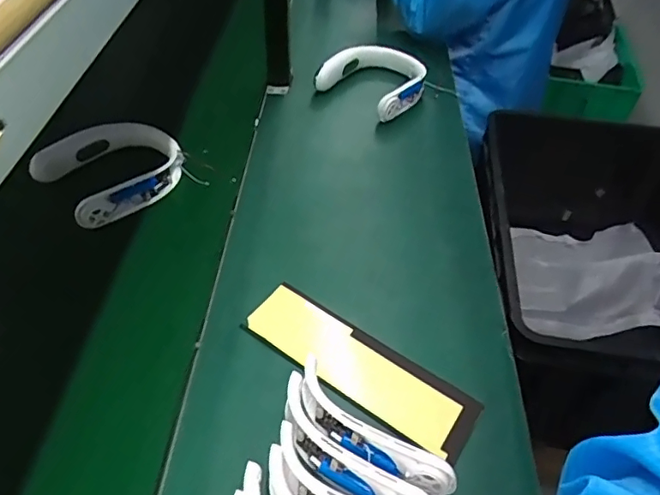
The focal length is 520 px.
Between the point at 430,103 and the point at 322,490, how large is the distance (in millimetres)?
839

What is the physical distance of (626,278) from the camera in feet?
3.80

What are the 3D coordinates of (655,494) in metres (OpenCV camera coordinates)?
(0.196, 0.149, 0.312)

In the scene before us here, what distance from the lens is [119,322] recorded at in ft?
2.52

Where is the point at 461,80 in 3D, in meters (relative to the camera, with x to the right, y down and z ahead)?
(0.359, -0.457, 1.416)

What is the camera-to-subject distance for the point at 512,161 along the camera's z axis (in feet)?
3.95

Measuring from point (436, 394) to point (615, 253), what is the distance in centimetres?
83.8

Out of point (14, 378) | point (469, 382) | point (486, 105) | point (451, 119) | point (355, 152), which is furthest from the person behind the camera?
point (486, 105)

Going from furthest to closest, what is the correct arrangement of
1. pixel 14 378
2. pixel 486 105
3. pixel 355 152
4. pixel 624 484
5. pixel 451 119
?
pixel 486 105
pixel 451 119
pixel 355 152
pixel 14 378
pixel 624 484

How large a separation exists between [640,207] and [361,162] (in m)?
0.80

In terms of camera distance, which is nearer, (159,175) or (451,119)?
(159,175)

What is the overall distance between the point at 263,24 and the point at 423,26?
482 mm

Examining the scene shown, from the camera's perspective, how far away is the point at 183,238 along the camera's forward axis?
84.5 cm

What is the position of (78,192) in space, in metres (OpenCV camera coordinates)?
(-0.403, -0.088, 0.830)

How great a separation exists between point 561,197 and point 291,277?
847 millimetres

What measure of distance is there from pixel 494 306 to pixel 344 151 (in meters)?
0.37

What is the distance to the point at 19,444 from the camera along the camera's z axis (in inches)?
29.36

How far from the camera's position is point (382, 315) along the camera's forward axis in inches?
26.58

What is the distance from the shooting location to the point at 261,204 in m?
0.85

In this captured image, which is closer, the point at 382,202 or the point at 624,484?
the point at 624,484

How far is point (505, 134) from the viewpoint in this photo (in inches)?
45.31

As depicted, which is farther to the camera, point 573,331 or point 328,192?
point 573,331

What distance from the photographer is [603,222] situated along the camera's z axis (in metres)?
1.32
